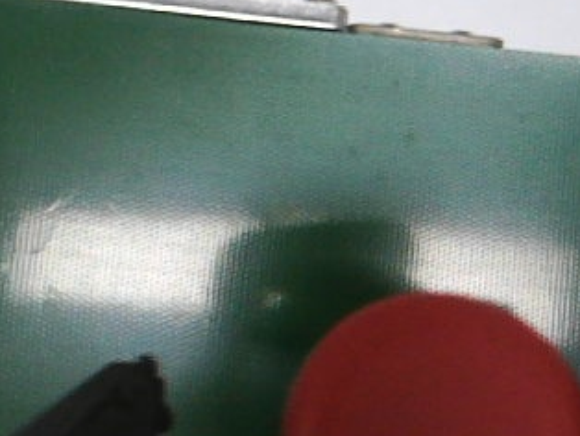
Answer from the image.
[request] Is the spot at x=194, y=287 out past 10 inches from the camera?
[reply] No.
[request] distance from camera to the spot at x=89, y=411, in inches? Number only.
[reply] 4.0
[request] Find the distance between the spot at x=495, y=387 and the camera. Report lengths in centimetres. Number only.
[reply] 12.6
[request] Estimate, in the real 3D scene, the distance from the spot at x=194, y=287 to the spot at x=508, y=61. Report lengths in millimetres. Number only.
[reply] 80
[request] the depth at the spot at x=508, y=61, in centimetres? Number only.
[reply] 18.5
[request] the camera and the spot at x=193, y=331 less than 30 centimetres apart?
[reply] Yes.
